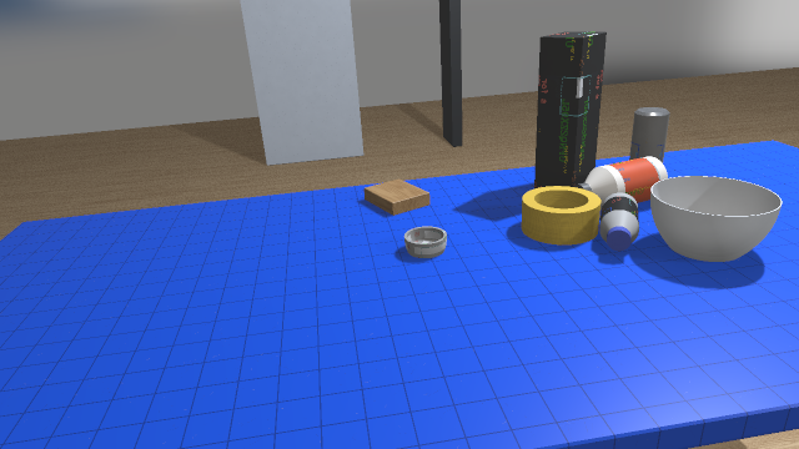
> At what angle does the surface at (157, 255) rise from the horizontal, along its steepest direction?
0 deg
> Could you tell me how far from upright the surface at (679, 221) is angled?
8 deg
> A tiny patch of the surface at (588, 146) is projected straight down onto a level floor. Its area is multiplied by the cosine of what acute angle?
90 deg
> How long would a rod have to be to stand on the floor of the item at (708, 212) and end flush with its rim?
7.1 cm
